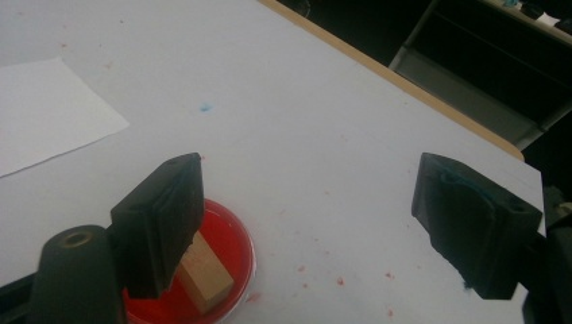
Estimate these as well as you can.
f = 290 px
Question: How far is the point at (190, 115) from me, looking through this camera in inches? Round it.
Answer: The depth is 10 inches.

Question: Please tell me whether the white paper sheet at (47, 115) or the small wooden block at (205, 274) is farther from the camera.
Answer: It would be the white paper sheet.

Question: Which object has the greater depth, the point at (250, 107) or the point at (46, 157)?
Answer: My answer is the point at (250, 107).

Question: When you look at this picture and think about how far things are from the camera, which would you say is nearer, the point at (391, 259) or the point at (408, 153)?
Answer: The point at (391, 259) is closer.

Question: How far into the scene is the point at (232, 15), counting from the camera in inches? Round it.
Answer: 16 inches from the camera.

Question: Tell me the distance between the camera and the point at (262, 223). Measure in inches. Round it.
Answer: The point at (262, 223) sits about 8 inches away.

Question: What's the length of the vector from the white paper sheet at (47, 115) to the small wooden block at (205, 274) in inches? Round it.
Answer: Just about 7 inches.

